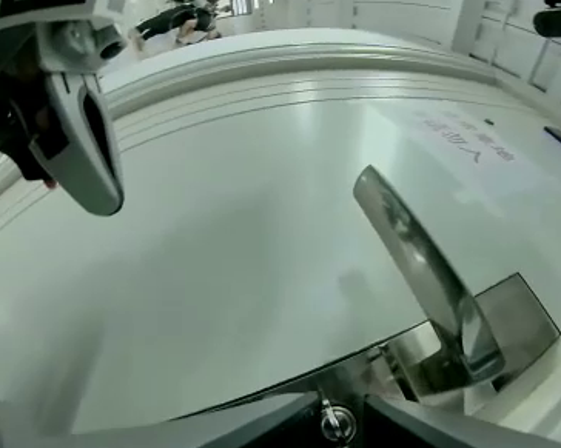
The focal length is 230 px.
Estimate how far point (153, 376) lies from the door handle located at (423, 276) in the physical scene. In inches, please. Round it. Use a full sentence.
A string stretched from the door handle located at (423, 276) to point (153, 376) would measure 7 inches.

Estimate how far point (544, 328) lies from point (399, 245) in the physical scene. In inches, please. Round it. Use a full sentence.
A string stretched from point (399, 245) to point (544, 328) would measure 6 inches.

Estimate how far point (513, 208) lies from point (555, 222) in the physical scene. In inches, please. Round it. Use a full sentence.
A string stretched from point (555, 222) to point (513, 208) would measure 3 inches.

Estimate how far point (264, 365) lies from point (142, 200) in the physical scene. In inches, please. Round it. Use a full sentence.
A string stretched from point (142, 200) to point (264, 365) would measure 10 inches.

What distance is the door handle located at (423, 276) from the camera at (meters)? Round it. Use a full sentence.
In camera coordinates, the door handle located at (423, 276) has a depth of 0.09 meters.

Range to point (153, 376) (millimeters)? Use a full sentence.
Point (153, 376) is at a depth of 138 millimeters.

